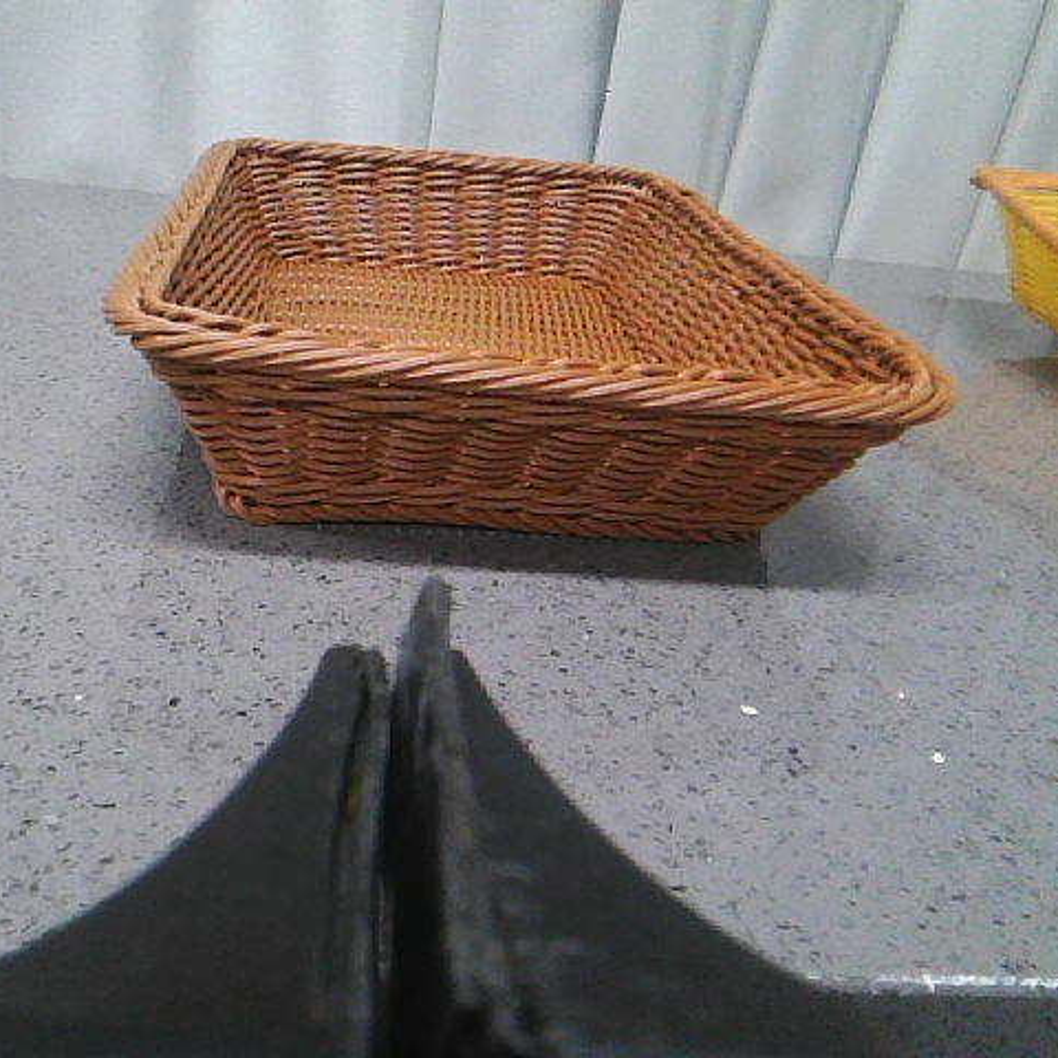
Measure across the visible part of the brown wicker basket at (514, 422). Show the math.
Actual span ≈ 23.7 cm
Edge pixels: (110, 325), (932, 358)
Apparent span = √((932 - 110)² + (358 - 325)²) = 823 px
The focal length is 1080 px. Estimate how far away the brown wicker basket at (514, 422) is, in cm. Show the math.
Distance = focal length × actual span / apparent span = 1080 × 23.7 / 823 = 31.1 cm
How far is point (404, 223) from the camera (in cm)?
57.8
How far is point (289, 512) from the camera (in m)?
0.323
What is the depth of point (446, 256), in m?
0.583
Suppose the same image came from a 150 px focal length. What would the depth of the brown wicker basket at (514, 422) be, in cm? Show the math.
Distance = focal length × actual span / apparent span = 150 × 23.7 / 823 = 4.3 cm
